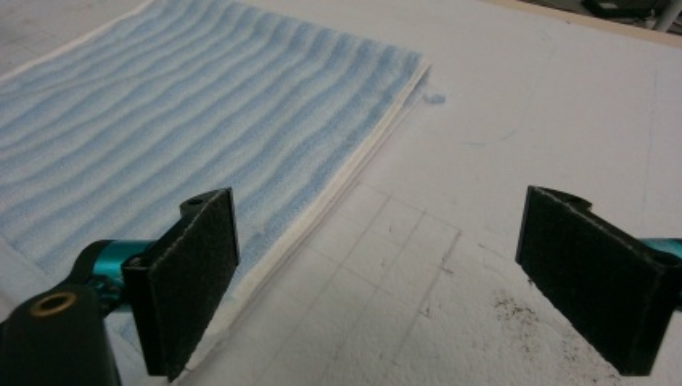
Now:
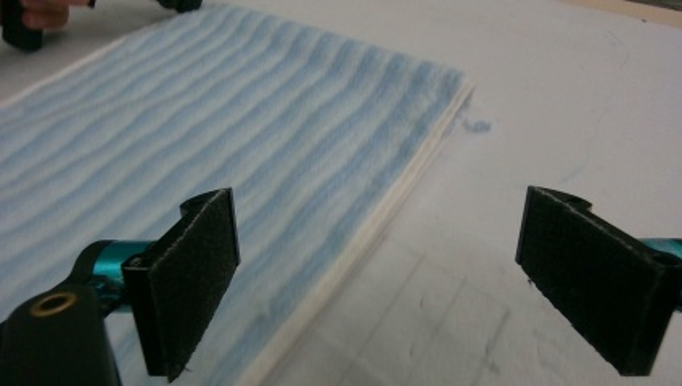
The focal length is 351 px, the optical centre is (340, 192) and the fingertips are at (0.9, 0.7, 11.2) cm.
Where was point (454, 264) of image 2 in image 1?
[416, 199]
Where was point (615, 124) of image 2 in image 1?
[544, 98]
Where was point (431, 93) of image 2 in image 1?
[395, 71]
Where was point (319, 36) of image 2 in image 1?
[297, 25]
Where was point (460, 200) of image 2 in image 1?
[421, 153]
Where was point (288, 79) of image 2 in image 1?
[271, 61]
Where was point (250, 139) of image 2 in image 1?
[239, 107]
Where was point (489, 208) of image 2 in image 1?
[445, 159]
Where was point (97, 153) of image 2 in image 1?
[97, 119]
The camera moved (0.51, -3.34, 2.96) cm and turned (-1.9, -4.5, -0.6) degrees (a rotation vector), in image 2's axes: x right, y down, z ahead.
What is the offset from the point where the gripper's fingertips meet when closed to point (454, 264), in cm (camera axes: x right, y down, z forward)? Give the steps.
Same point in image 1: (416, 199)
Lens distortion: small
Corrected for the turn = (416, 199) rotated by (1.9, 4.5, 0.6) degrees = (445, 188)
Parallax in y = 188 − 264 = -76 px
Pixels from centre = 188 − 192 = -4 px
Depth = (focal length × move down − pixels from centre × move ahead) / parallax = (351 × (-3.34) − (-4) × 2.96) / (-76) = (-1172.34 − (-11.84)) / (-76) = -1160.5 / (-76) = 15.3 cm
Right of the camera = (x − centre x) × depth / focal length = (454 − 340) × 15.3 / 351 = 5.0 cm
Down from the camera = (y − centre y) × depth / focal length = (264 − 192) × 15.3 / 351 = 3.1 cm
From the fingertips = (right, down, depth) − fingertips = (5.0, 3.1, 15.3) − (0.9, 0.7, 11.2) = (4.1, 2.4, 4.1) cm
Between the fingers? no
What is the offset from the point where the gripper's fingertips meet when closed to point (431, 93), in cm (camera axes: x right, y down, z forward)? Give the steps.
Same point in image 1: (395, 71)
Lens distortion: small
Corrected for the turn = (395, 71) rotated by (1.9, 4.5, 0.6) degrees = (426, 57)
Parallax in y = 57 − 93 = -36 px
Pixels from centre = 57 − 192 = -135 px
Depth = (focal length × move down − pixels from centre × move ahead) / parallax = (351 × (-3.34) − (-135) × 2.96) / (-36) = (-1172.34 − (-399.6)) / (-36) = -772.74 / (-36) = 21.5 cm
Right of the camera = (x − centre x) × depth / focal length = (431 − 340) × 21.5 / 351 = 5.6 cm
Down from the camera = (y − centre y) × depth / focal length = (93 − 192) × 21.5 / 351 = -6.1 cm
From the fingertips = (right, down, depth) − fingertips = (5.6, -6.1, 21.5) − (0.9, 0.7, 11.2) = (4.7, -6.8, 10.3) cm
Between the fingers? no
